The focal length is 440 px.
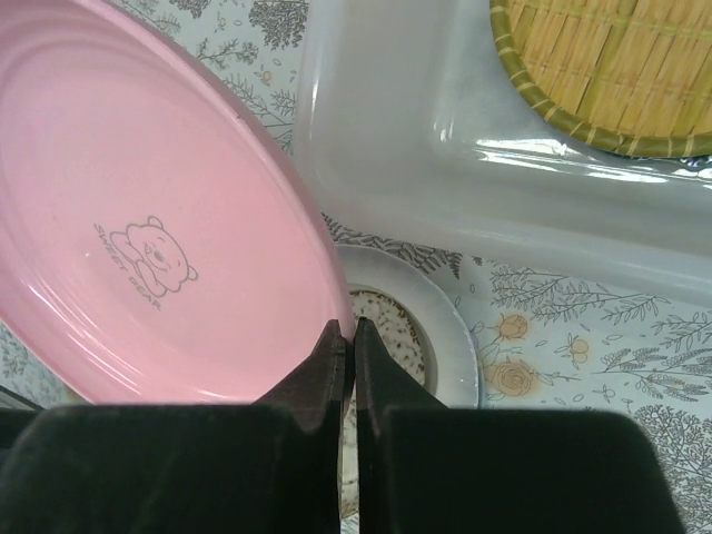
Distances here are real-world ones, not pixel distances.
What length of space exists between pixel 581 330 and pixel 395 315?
0.415 feet

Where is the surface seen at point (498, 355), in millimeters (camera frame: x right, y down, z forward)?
(104, 61, 320)

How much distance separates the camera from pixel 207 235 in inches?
6.39

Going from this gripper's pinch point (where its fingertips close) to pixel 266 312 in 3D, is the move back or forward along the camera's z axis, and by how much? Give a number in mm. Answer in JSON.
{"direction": "forward", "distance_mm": 19}

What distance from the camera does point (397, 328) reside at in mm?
319

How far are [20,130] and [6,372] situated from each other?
631mm

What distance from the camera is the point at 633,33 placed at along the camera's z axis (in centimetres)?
21.7

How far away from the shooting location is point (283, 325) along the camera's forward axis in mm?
167

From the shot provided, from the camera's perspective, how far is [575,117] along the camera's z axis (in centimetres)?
22.5

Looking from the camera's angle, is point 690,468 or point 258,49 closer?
point 690,468

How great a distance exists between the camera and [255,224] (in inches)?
5.84

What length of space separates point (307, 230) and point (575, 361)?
0.26m

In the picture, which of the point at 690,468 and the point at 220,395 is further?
the point at 690,468

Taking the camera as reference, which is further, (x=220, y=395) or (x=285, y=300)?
(x=220, y=395)

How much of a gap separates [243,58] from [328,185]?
0.22 meters

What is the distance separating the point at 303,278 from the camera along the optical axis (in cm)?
14.9

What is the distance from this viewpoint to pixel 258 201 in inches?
5.61

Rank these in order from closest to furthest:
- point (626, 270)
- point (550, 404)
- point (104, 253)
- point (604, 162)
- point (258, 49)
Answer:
point (626, 270)
point (104, 253)
point (604, 162)
point (550, 404)
point (258, 49)

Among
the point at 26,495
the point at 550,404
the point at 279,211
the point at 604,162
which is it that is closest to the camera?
the point at 26,495

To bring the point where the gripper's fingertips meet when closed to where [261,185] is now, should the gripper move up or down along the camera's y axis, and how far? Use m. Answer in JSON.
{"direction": "up", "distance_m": 0.046}

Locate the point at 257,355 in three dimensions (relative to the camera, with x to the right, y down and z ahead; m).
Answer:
(-0.042, 0.035, 0.184)

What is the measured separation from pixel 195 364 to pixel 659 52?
27.3cm

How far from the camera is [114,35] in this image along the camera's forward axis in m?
0.13

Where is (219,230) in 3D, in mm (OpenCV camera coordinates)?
(-49, -15, 158)

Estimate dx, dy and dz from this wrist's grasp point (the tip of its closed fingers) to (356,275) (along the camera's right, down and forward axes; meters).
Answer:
(0.002, -0.017, 0.161)

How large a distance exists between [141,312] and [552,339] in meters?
0.26

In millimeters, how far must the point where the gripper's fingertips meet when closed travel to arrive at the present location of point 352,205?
79
